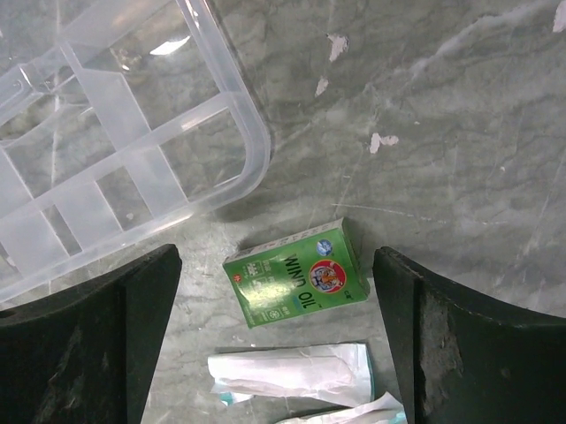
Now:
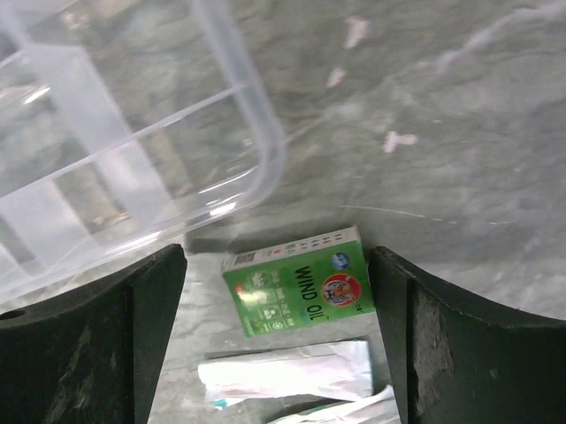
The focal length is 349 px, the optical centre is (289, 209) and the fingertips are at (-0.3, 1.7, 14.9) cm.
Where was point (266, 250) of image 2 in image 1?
[264, 245]
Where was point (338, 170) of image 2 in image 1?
[328, 170]
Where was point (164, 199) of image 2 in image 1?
[180, 196]
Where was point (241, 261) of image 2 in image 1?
[241, 254]
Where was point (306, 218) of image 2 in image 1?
[302, 216]
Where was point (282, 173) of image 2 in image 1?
[271, 170]
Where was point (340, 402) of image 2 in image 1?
[340, 408]
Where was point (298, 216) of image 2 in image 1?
[294, 214]
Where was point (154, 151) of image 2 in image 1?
[174, 155]
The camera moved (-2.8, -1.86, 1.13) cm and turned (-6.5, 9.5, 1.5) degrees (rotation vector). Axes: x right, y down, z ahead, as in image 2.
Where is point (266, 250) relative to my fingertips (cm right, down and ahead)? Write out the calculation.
Same point in image 1: (264, 245)
Lens distortion: small
Corrected for the turn = (264, 245) rotated by (6.5, -9.5, -1.5) degrees = (205, 207)
Shift in x = 205 - 266 = -61 px
Pixels from centre = 205 - 289 = -84 px
Depth = (focal length * move right - pixels from centre * move ahead) / shift = (349 * (-2.8) - (-84) * 1.13) / (-61) = (-977.2 - (-94.92)) / (-61) = -882.28 / (-61) = 14.5 cm
Right of the camera = (x - centre x) * depth / focal length = (266 - 289) * 14.5 / 349 = -1.0 cm
Down from the camera = (y - centre y) * depth / focal length = (250 - 209) * 14.5 / 349 = 1.7 cm
From the fingertips = (right, down, depth) - fingertips = (-1.0, 1.7, 14.5) - (-0.3, 1.7, 14.9) = (-0.7, 0.0, -0.4) cm
Is that point where the fingertips would close? yes
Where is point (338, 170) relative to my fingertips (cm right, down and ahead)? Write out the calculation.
Same point in image 1: (328, 170)
Lens distortion: small
Corrected for the turn = (328, 170) rotated by (6.5, -9.5, -1.5) degrees = (269, 129)
Shift in x = 269 - 338 = -69 px
Pixels from centre = 269 - 289 = -20 px
Depth = (focal length * move right - pixels from centre * move ahead) / shift = (349 * (-2.8) - (-20) * 1.13) / (-69) = (-977.2 - (-22.6)) / (-69) = -954.6 / (-69) = 13.8 cm
Right of the camera = (x - centre x) * depth / focal length = (338 - 289) * 13.8 / 349 = 1.9 cm
Down from the camera = (y - centre y) * depth / focal length = (170 - 209) * 13.8 / 349 = -1.5 cm
From the fingertips = (right, down, depth) - fingertips = (1.9, -1.5, 13.8) - (-0.3, 1.7, 14.9) = (2.2, -3.2, -1.1) cm
Is that point where the fingertips would close? no
